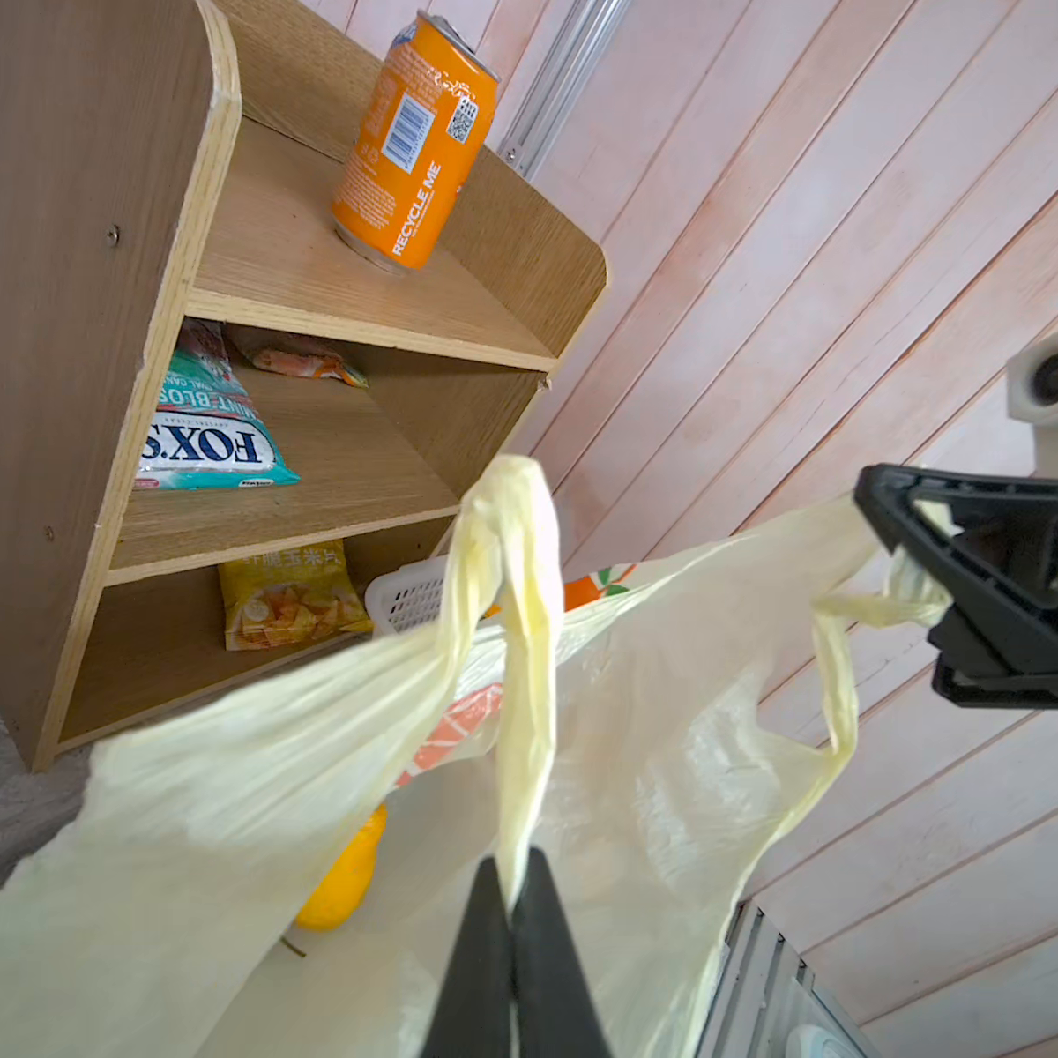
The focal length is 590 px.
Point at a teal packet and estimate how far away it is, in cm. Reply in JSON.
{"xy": [206, 443], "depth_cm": 35.9}
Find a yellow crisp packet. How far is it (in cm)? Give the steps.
Pixel: (289, 597)
Endpoints: (225, 608), (352, 586)
Apparent size = √((352 - 225)² + (608 - 586)²) = 129 px
Physical size ≈ 11.4 cm
Depth = focal length × physical size / apparent size = 590 × 11.4 / 129 = 52.1 cm
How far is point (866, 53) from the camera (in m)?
0.521
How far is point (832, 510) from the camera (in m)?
0.217
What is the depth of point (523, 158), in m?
0.675
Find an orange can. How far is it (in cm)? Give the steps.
Pixel: (435, 90)
Endpoints: (362, 123), (472, 164)
Apparent size = √((472 - 362)² + (164 - 123)²) = 117 px
Physical size ≈ 6.3 cm
Depth = focal length × physical size / apparent size = 590 × 6.3 / 117 = 31.8 cm
